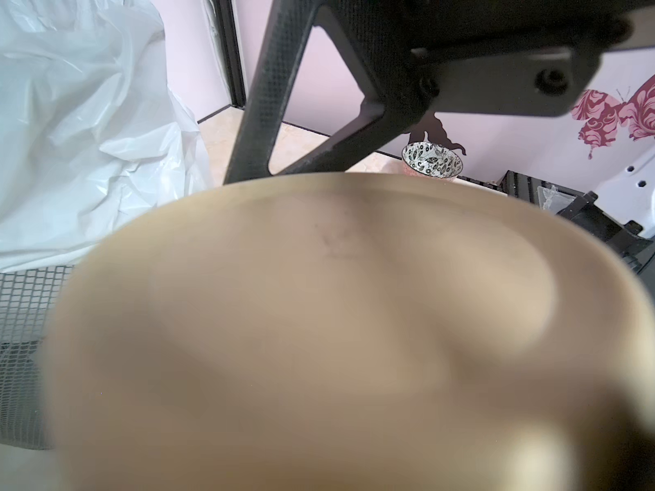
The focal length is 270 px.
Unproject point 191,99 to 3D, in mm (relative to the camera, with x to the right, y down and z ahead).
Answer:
(-332, -340, 688)

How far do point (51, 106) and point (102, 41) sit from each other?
0.120 feet

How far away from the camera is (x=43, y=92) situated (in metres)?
0.103

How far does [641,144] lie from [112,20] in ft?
2.611

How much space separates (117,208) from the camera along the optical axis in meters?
0.139

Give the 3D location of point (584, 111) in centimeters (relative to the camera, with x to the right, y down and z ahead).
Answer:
(50.3, -24.6, 48.5)

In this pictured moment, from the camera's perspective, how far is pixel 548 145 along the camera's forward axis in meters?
0.549

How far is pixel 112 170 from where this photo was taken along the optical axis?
138 mm

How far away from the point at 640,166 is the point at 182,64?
0.826 meters

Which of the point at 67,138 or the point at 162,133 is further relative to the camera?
the point at 162,133

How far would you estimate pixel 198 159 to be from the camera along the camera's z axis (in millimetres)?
199

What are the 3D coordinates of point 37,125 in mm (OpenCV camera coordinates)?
(-102, -40, 103)

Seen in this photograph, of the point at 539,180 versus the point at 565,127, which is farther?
the point at 539,180

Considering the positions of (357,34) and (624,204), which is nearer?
(357,34)

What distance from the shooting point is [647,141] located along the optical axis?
47.0 centimetres

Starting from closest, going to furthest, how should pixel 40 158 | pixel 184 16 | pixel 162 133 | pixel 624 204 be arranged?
pixel 40 158, pixel 162 133, pixel 624 204, pixel 184 16

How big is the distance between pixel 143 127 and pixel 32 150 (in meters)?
0.051

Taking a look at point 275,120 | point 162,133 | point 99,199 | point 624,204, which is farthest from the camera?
point 624,204

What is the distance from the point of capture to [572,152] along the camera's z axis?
0.537 meters

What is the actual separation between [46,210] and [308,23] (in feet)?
0.386

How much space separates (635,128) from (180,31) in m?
0.955

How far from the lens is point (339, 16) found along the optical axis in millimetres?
73

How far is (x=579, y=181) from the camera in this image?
1.856ft
